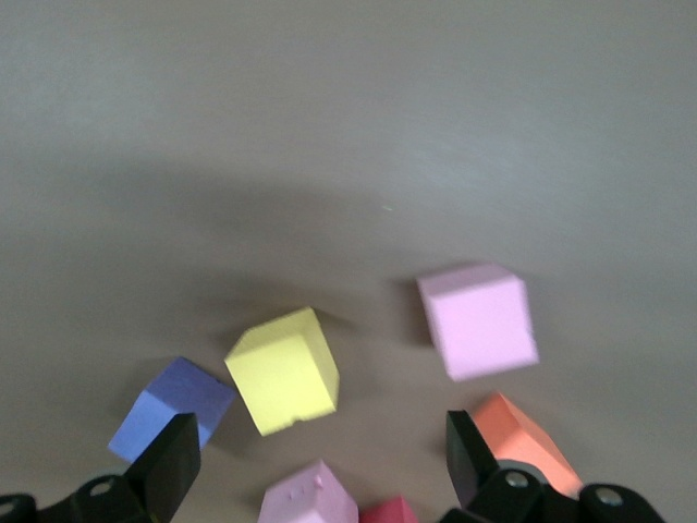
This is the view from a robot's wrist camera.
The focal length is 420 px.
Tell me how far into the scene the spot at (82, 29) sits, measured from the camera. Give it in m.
0.304

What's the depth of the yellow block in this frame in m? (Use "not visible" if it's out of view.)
0.291

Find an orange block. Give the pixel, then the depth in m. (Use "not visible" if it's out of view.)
(523, 441), 0.299 metres

